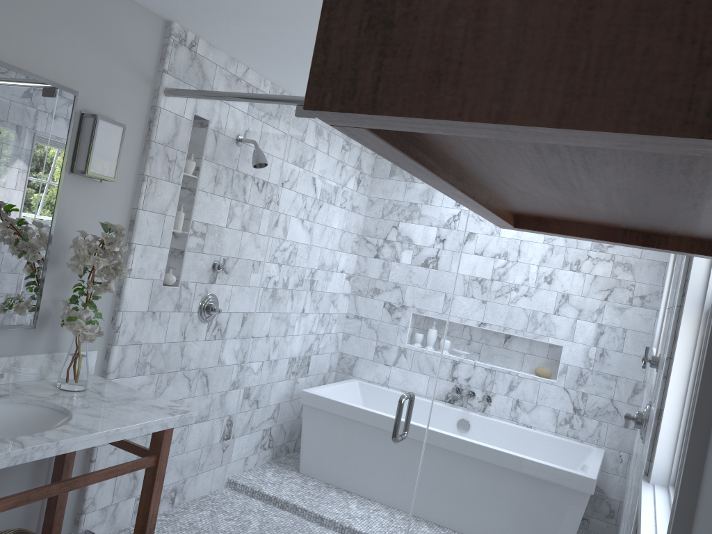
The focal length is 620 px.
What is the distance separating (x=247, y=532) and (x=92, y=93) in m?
3.37

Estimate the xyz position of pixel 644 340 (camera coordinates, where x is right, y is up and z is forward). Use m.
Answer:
(2.87, -0.73, 6.13)

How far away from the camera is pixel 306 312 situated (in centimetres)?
616

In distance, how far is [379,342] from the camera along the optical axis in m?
6.35

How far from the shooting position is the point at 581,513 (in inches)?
193

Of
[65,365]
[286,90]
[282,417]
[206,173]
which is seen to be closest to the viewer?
[65,365]

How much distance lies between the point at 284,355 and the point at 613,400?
3161 millimetres

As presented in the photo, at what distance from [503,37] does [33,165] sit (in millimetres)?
2420

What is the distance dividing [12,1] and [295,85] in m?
1.62

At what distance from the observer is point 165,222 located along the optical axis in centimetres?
592

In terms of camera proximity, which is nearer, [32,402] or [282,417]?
[32,402]

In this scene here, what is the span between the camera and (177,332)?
541 centimetres

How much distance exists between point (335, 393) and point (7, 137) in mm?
4072

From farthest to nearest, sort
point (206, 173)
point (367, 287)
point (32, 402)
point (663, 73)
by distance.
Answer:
1. point (367, 287)
2. point (206, 173)
3. point (32, 402)
4. point (663, 73)

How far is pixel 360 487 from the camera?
200 inches

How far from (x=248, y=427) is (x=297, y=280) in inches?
60.5

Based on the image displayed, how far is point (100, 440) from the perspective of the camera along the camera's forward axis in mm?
2115

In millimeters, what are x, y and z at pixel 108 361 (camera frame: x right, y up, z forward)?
(-1159, -444, 2883)

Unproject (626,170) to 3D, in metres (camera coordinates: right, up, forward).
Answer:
(0.22, 0.08, 0.51)

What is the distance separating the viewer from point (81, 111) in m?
2.55

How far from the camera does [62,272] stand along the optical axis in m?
2.61

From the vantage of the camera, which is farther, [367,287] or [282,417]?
[367,287]

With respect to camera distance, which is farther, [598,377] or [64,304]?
[598,377]
